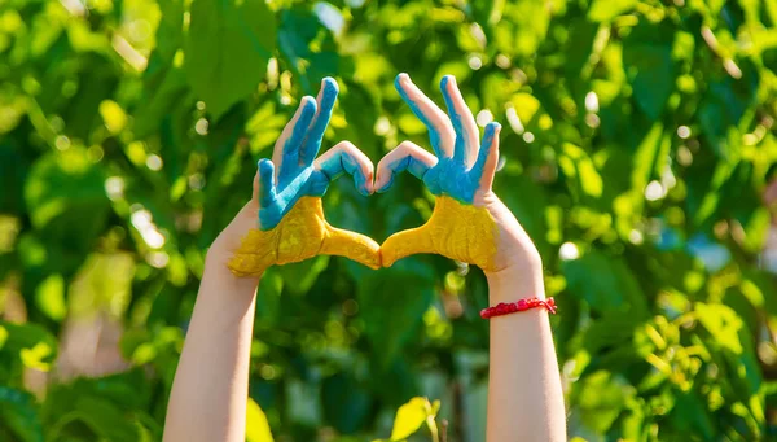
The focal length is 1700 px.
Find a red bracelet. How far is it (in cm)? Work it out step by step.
Location: (518, 307)
Edge pixels: (481, 313), (554, 302)
Size in the image = √((554 − 481)² + (313 − 302)²) = 74 px
Physical size ≈ 5.5 cm
Distance = focal length × physical size / size in the image = 1700 × 5.5 / 74 = 126.4 cm
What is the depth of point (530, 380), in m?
1.242
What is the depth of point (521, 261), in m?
1.253
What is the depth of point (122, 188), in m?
1.596
